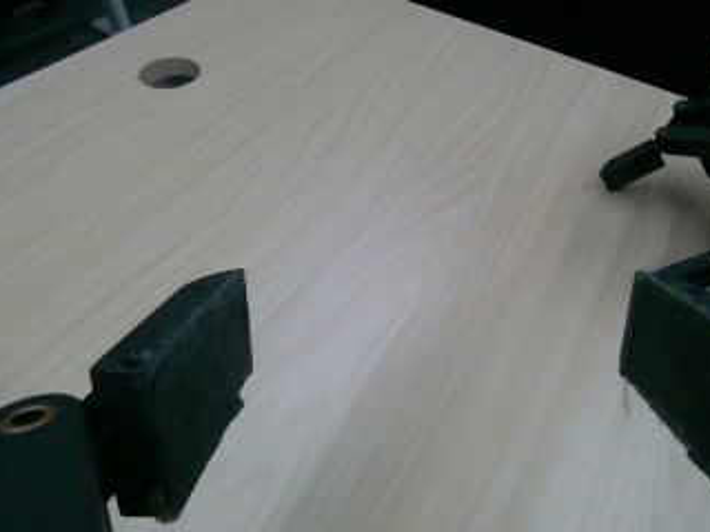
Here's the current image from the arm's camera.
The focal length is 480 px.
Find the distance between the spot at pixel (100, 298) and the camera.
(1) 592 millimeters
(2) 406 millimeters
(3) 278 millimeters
(3) 278 millimeters
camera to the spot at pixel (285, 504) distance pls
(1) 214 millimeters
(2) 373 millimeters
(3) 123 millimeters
(1) 214 millimeters
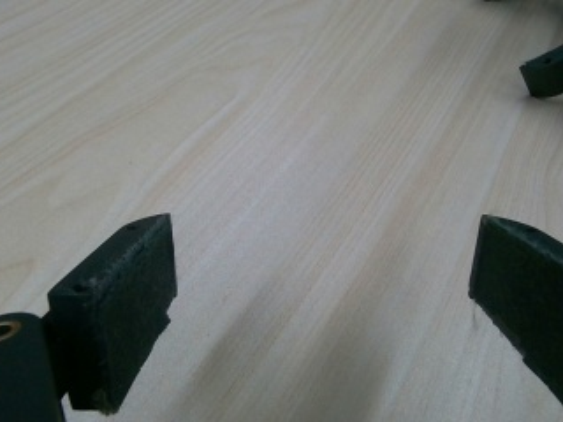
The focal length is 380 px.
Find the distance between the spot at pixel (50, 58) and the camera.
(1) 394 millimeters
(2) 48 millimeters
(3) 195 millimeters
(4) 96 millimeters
(3) 195 millimeters
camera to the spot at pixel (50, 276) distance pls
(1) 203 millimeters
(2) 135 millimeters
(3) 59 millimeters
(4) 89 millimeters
(2) 135 millimeters
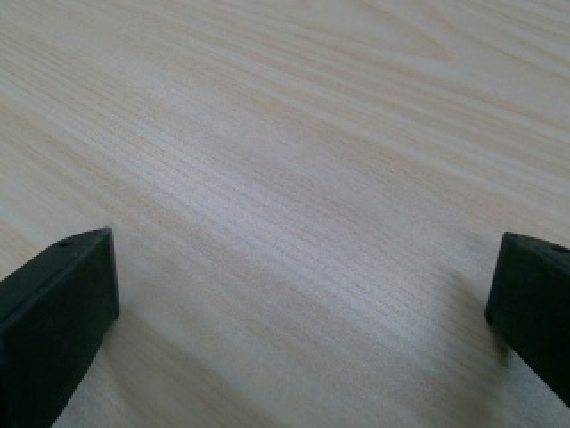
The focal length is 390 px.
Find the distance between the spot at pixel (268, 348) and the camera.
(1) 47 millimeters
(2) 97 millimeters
(2) 97 millimeters
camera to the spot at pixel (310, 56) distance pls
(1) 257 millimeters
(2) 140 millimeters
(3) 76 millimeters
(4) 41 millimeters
(2) 140 millimeters
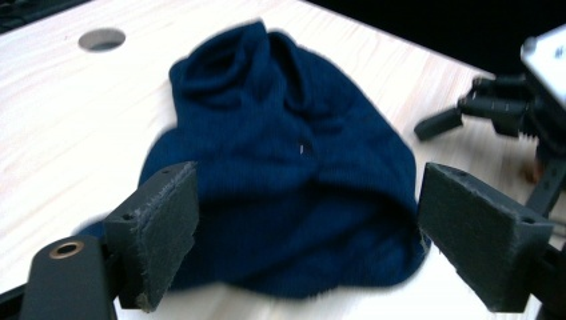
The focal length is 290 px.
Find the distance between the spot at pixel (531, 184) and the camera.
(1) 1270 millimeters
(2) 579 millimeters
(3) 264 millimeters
(3) 264 millimeters
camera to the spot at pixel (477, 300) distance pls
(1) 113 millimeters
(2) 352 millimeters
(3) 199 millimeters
(3) 199 millimeters
